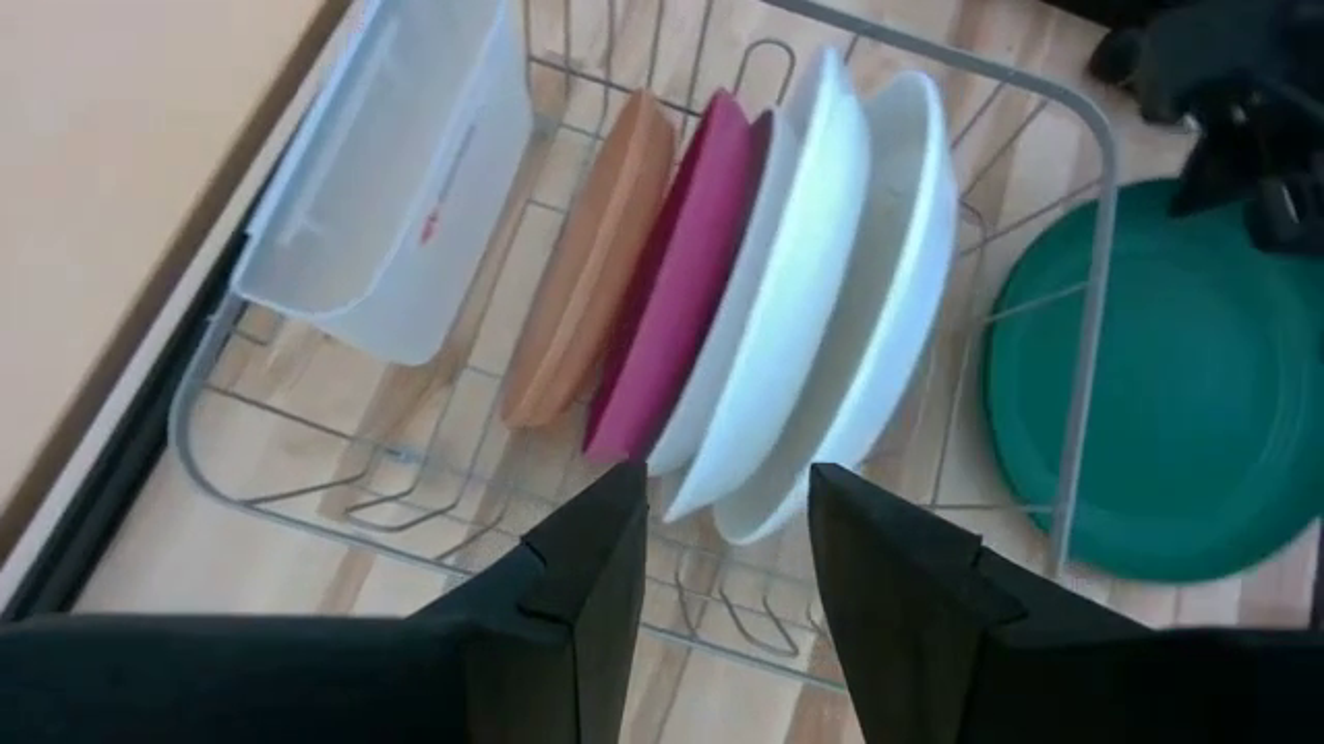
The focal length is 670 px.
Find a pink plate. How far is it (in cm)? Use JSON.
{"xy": [677, 286], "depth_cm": 25.5}
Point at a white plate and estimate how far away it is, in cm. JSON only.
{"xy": [824, 114], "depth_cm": 24.0}
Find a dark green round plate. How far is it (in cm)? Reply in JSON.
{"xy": [1202, 484], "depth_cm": 43.5}
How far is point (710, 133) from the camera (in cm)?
28.1
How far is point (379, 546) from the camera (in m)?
0.388
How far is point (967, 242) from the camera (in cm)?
47.8
